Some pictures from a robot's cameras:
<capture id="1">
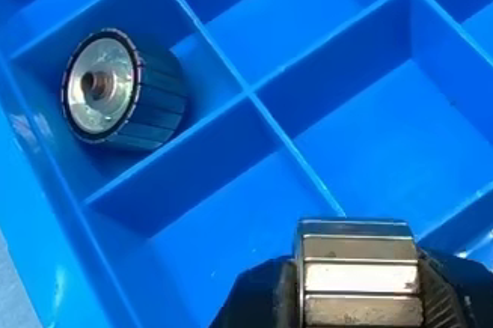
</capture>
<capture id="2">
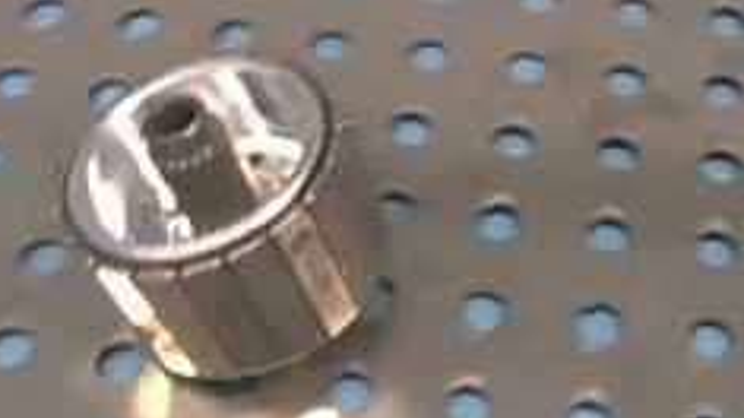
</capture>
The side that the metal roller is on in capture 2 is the left.
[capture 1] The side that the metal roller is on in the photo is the left.
